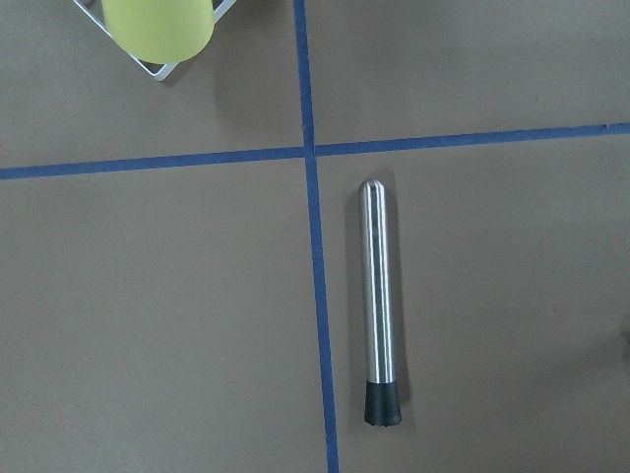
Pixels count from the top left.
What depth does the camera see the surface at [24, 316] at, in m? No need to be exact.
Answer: 0.41
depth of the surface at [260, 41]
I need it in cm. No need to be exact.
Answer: 41
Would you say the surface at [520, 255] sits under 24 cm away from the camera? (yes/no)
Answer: No.
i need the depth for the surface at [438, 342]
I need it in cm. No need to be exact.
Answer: 41
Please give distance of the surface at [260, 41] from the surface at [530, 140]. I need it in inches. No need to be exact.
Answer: 10
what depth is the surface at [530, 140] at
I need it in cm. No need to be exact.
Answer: 41
